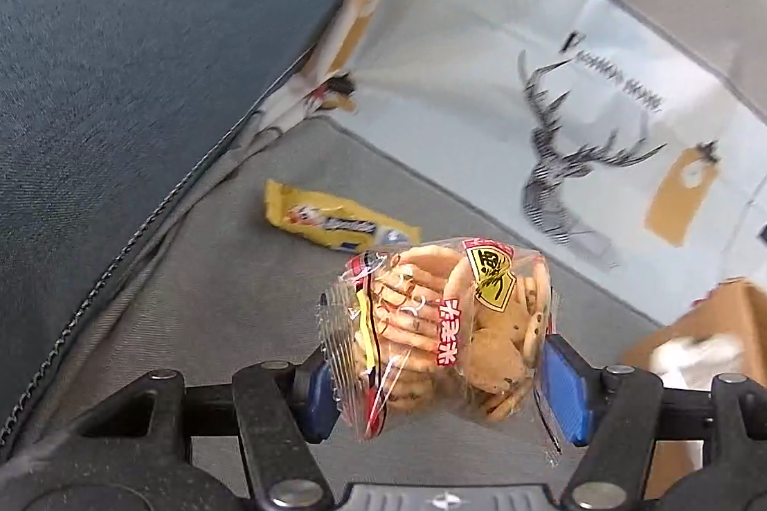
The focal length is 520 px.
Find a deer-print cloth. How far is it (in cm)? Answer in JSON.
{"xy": [603, 118], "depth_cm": 52.2}
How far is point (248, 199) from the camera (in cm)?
32.9
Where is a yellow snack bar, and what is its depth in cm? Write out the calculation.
Location: (336, 224)
Edges: (332, 249), (347, 199)
Size in pixels = sqrt((347 - 332)^2 + (249 - 199)^2) = 52 px
Real size: about 3.4 cm
Depth = focal length * real size / size in pixels = 520 * 3.4 / 52 = 34.0 cm
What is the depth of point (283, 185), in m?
0.323
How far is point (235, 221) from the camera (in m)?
0.312
